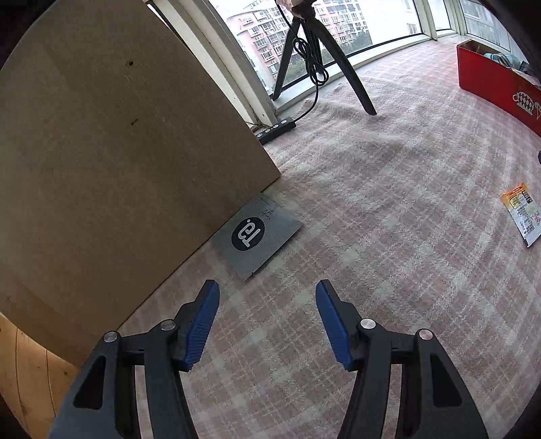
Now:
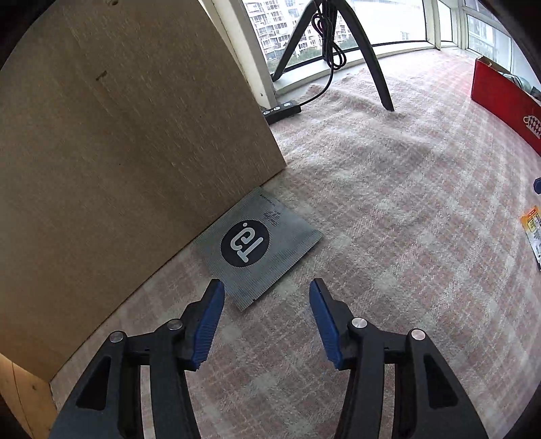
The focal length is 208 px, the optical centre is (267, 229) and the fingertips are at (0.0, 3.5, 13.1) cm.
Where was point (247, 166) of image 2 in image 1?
[248, 178]
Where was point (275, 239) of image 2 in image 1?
[268, 229]
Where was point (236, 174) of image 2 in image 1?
[241, 184]
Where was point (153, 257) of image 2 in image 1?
[183, 250]
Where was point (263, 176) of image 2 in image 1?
[262, 184]
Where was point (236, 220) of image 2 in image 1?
[242, 218]
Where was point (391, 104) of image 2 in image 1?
[372, 108]
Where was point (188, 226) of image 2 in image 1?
[207, 225]
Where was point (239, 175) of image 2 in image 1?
[243, 185]
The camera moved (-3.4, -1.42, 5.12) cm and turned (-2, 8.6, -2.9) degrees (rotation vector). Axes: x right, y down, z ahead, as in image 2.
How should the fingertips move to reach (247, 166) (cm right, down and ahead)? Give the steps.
Same point in image 1: (248, 178)
Lens distortion: small
Corrected for the turn = (248, 178) rotated by (2, -8.6, 2.9) degrees = (218, 167)
Shift in x = 218 - 247 = -29 px
Pixels from centre = 218 - 267 = -49 px
Depth = (focal length * move right - pixels from centre * move ahead) / shift = (208 * (-3.4) - (-49) * 5.12) / (-29) = (-707.2 - (-250.88)) / (-29) = -456.32 / (-29) = 15.7 cm
Right of the camera: about -1.6 cm
Down from the camera: about -4.9 cm
From the fingertips = (right, down, depth) - fingertips = (-1.6, -4.9, 15.7) - (0.0, 3.5, 13.1) = (-1.6, -8.4, 2.6) cm
If I closed now, would that point be between the fingertips? no
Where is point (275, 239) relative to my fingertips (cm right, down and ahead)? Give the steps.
Same point in image 1: (268, 229)
Lens distortion: small
Corrected for the turn = (268, 229) rotated by (2, -8.6, 2.9) degrees = (237, 221)
Shift in x = 237 - 275 = -38 px
Pixels from centre = 237 - 267 = -30 px
Depth = (focal length * move right - pixels from centre * move ahead) / shift = (208 * (-3.4) - (-30) * 5.12) / (-38) = (-707.2 - (-153.6)) / (-38) = -553.6 / (-38) = 14.6 cm
Right of the camera = (x - centre x) * depth / focal length = (275 - 267) * 14.6 / 208 = 0.6 cm
Down from the camera = (y - centre y) * depth / focal length = (239 - 229) * 14.6 / 208 = 0.7 cm
From the fingertips = (right, down, depth) - fingertips = (0.6, 0.7, 14.6) - (0.0, 3.5, 13.1) = (0.6, -2.8, 1.5) cm
If I closed now, would that point be between the fingertips? no
